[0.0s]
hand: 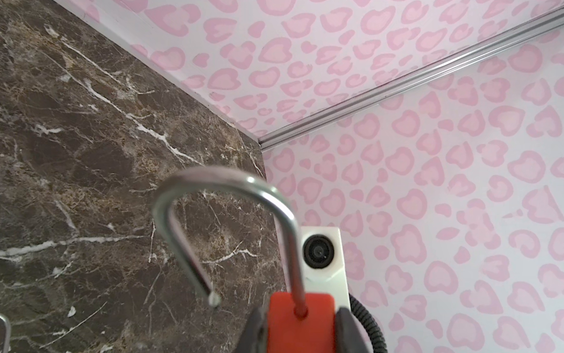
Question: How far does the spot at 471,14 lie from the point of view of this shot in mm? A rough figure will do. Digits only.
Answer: 620

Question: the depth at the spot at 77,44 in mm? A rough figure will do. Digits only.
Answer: 395

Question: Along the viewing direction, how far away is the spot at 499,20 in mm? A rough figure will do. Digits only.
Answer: 652

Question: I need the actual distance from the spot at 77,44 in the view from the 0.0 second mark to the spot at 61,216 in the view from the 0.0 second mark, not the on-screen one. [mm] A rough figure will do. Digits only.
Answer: 217

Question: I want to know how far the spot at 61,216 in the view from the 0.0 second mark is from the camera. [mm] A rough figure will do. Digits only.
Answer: 321

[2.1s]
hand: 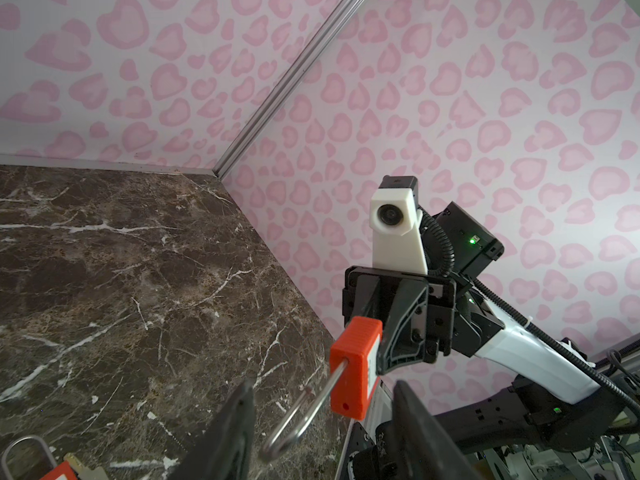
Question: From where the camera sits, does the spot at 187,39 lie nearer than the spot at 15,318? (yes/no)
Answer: No

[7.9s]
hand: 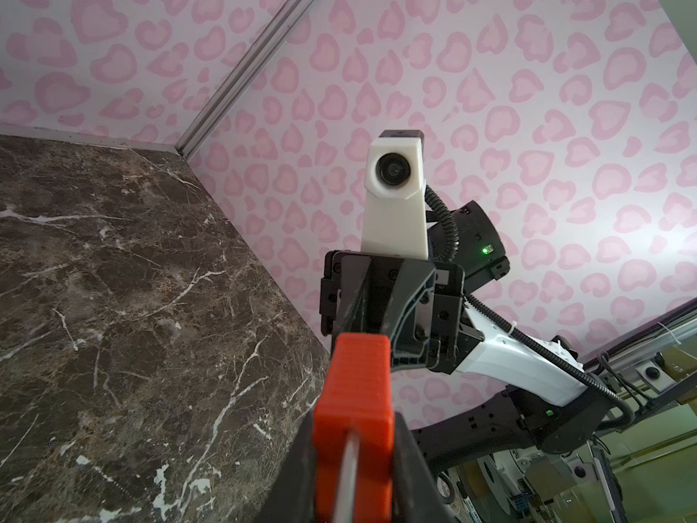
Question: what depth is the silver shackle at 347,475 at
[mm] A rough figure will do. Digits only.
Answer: 66

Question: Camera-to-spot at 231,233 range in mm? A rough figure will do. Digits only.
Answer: 711

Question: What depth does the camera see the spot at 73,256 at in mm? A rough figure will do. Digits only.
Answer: 399

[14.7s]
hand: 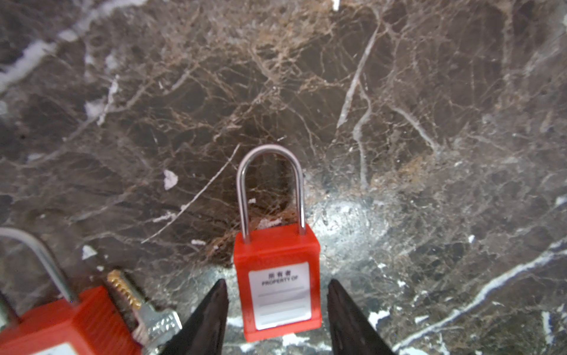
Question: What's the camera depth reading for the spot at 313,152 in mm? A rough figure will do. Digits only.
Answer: 100

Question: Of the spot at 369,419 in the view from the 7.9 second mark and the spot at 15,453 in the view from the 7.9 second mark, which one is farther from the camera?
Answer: spot at 15,453 in the view from the 7.9 second mark

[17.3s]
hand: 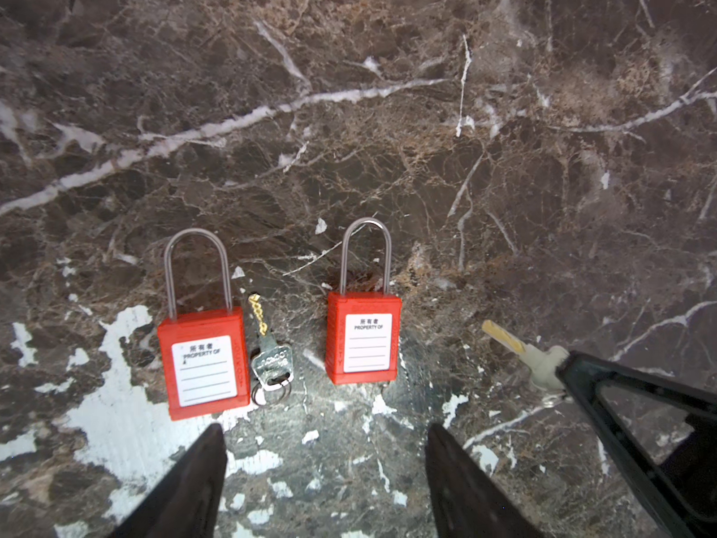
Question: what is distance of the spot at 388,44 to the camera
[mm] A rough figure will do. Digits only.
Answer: 176

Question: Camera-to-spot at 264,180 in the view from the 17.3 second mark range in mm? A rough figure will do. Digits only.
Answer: 159

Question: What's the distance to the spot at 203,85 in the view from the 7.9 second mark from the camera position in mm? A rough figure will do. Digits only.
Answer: 661

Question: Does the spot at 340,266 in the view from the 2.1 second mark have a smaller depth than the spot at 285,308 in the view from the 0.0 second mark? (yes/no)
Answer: No

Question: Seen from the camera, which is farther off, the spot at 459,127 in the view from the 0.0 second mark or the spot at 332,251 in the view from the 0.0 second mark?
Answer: spot at 459,127 in the view from the 0.0 second mark

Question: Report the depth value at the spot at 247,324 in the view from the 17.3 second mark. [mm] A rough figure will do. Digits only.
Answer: 163

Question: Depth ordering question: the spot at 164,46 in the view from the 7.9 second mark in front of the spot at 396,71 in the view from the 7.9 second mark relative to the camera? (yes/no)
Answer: Yes

